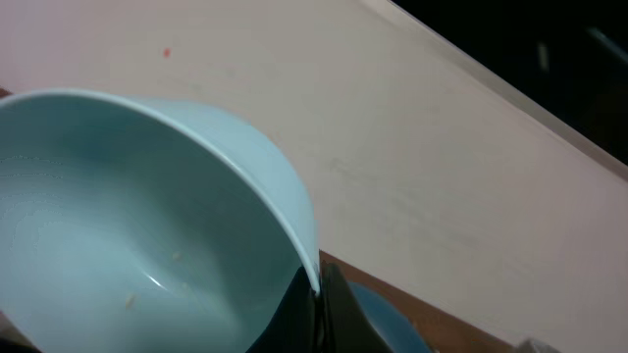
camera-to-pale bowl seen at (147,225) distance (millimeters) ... 138
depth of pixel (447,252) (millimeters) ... 548
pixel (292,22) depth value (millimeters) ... 414
